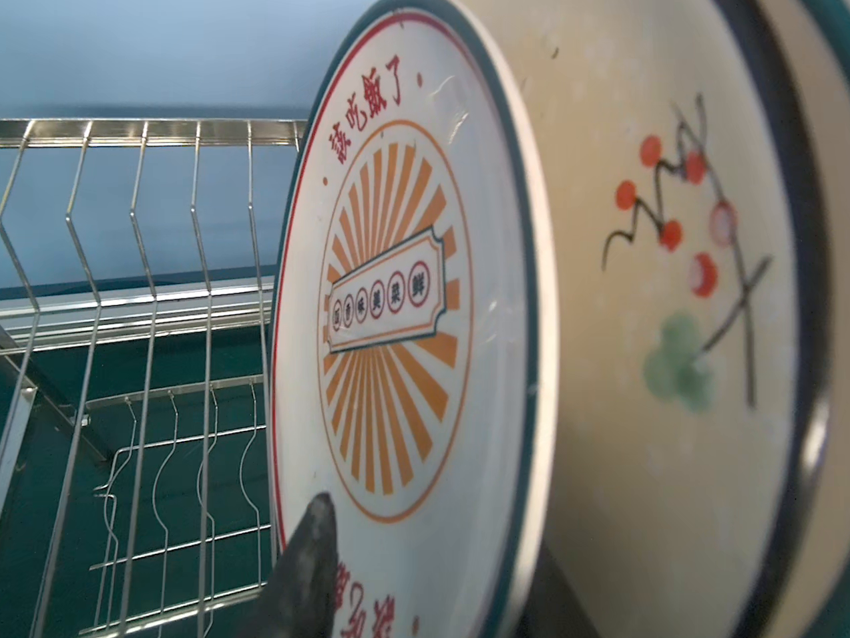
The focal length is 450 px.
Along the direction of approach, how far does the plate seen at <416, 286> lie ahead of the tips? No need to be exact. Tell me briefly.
Looks like 40 mm.
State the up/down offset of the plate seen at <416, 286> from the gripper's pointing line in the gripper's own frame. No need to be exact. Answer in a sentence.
I'd say 31 mm up.
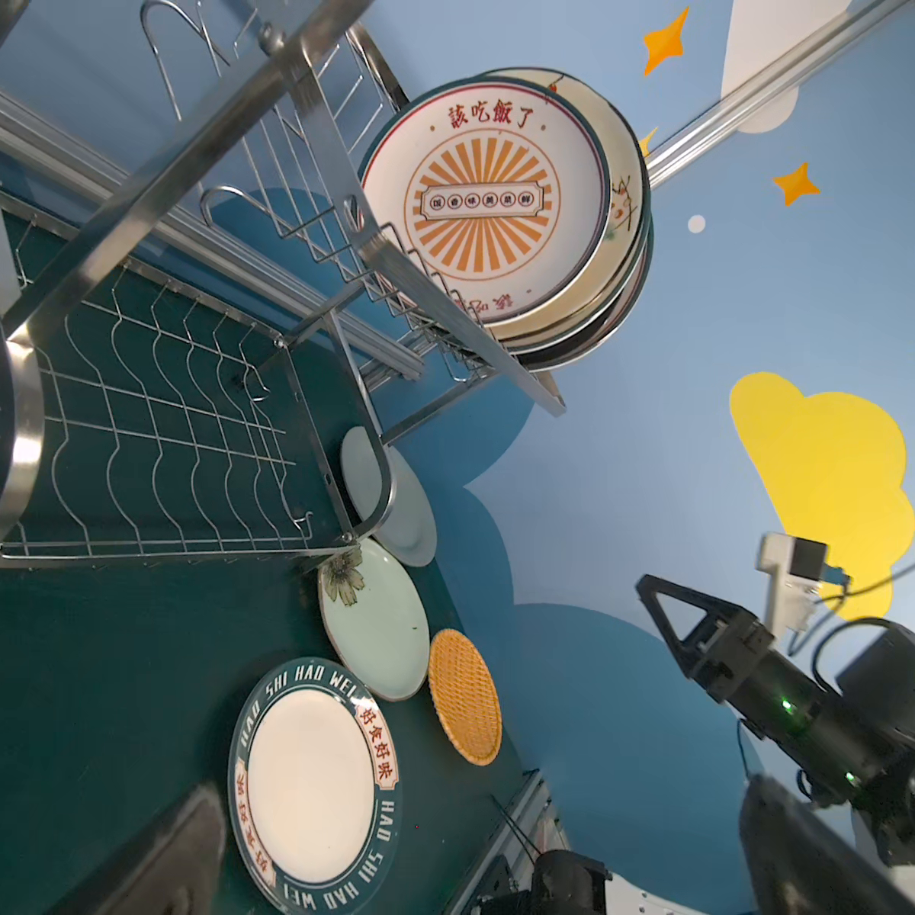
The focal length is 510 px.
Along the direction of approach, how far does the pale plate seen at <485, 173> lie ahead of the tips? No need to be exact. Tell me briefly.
Looks like 362 mm.
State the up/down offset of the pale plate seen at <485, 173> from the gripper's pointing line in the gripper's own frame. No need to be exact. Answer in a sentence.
I'd say 116 mm up.
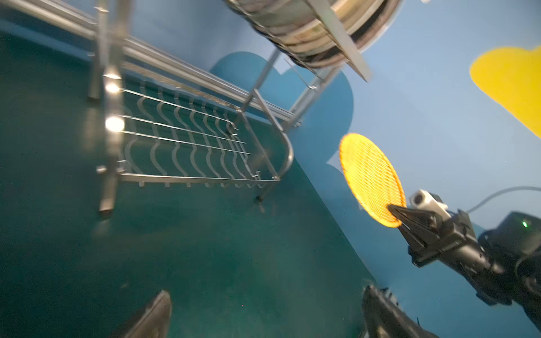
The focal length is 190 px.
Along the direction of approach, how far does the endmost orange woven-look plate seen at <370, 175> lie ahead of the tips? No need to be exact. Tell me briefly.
Looks like 255 mm.
